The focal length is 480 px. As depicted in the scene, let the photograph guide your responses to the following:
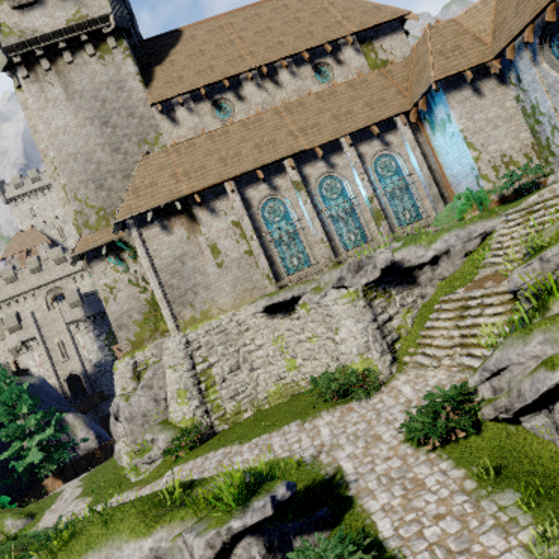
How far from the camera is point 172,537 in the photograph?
991cm

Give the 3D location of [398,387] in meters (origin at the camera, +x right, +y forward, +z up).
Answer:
(3.75, 15.17, -3.38)

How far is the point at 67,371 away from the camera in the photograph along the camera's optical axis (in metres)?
55.3

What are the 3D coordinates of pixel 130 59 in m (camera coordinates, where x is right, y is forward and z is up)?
(-8.01, 25.81, 11.89)

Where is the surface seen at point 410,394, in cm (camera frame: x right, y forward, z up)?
(389, 1426, -336)

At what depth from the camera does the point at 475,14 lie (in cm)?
2180

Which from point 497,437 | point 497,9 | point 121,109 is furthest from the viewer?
point 121,109

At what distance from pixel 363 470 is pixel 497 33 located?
19.2m

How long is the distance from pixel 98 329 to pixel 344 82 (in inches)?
1689

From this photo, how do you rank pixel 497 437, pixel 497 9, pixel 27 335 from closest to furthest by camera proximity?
pixel 497 437 < pixel 497 9 < pixel 27 335

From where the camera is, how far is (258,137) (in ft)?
77.3

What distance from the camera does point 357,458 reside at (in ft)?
39.2

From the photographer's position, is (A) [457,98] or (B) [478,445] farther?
(A) [457,98]

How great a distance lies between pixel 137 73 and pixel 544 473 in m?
25.7

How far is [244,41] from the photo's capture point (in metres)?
27.3

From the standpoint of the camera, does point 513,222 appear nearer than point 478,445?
No

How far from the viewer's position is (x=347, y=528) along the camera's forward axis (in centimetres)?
943

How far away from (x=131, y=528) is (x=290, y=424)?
6831mm

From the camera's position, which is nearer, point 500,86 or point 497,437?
point 497,437

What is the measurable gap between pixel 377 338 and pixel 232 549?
31.9ft

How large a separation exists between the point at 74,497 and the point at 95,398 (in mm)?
29772

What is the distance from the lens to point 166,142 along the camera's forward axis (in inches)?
1011

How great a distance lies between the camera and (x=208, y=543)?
8382 mm
